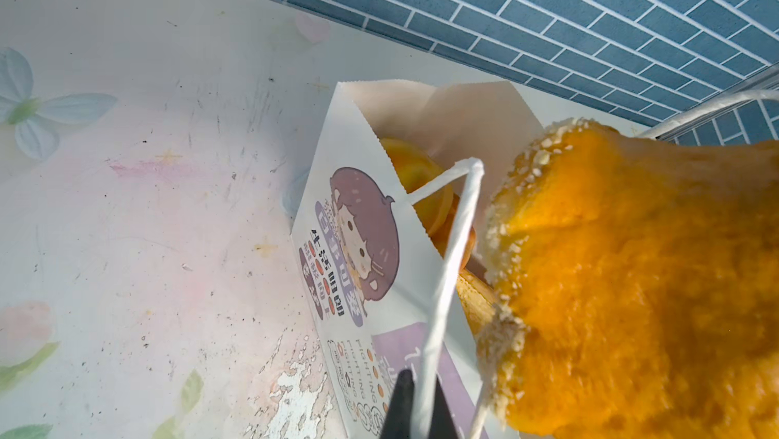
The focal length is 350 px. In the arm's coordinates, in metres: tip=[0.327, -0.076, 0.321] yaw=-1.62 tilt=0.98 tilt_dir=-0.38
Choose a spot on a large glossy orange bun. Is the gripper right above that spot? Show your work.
Large glossy orange bun: at (672, 283)
Spot straight below the gripper: (276, 363)
Error right in the image ≈ 0.050 m
Error up in the image ≈ 0.019 m
Image right, in the arm's axes = (cos(yaw), sin(yaw)) = (cos(-1.62), sin(-1.62)) = (-0.049, -0.999)
Image up, in the arm's axes = (-sin(yaw), cos(yaw)) = (0.999, -0.049)
Move = error right × image right + error up × image up = 0.050 × (-0.049, -0.999) + 0.019 × (0.999, -0.049) = (0.017, -0.051) m
New position = tip + move = (0.327, -0.076) + (0.017, -0.051) = (0.344, -0.127) m
Distance to move = √(0.017² + (-0.051)²) = 0.054 m
Lined up (within 0.02 m)? 0.054 ≥ 0.02, so no
